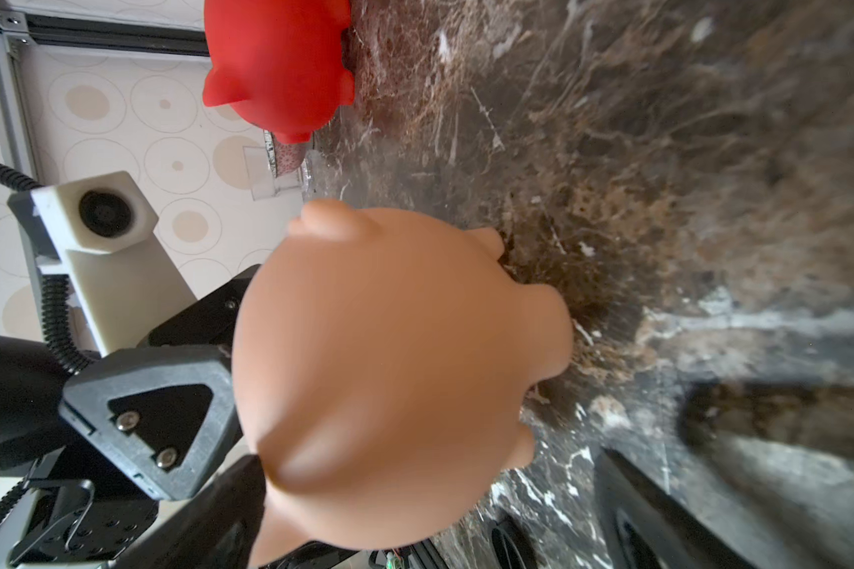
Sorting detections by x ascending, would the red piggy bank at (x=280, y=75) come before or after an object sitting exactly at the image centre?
before
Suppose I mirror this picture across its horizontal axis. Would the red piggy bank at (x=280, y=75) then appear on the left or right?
left
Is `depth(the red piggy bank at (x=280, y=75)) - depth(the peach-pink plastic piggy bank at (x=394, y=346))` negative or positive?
positive
